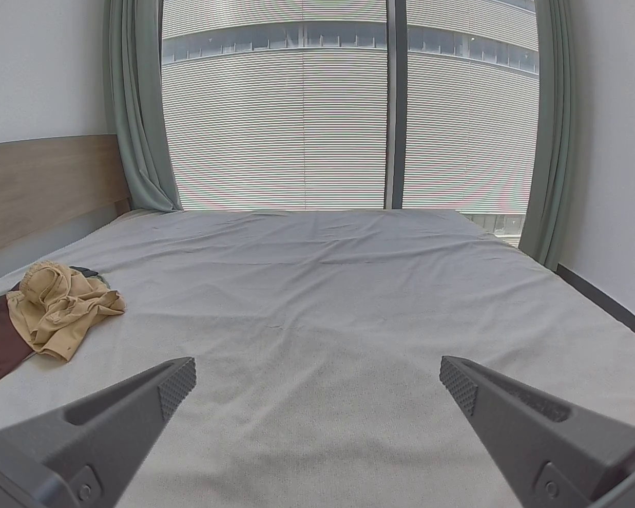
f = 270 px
quick q: the spot at <169, 256> farther from cam than the spot at <372, 212>?
nope
Is the gap between the camera and the spot at <109, 186> smaller than 9 feet?
yep
How far is the spot at <225, 73> from where the picture was taken? A rough figure will do. Spell it out.
four feet
Depth of the spot at <389, 68> from the viewer? A rough figure will do. Spell it out.
four feet
What's the range from the camera to the spot at <277, 76>? A rough figure will do. Spell it out.
four feet
Please compute the straight-line distance between the spot at <329, 18> and the spot at <372, 212>. A rough figure will do. Spell it out.
four feet
From the spot at <169, 256>, how far is the spot at <109, 186>? A rough figure will do. Spell it out.
three feet
Depth to the spot at <329, 18>, please. A rough figure will do. Spell it out.
four feet
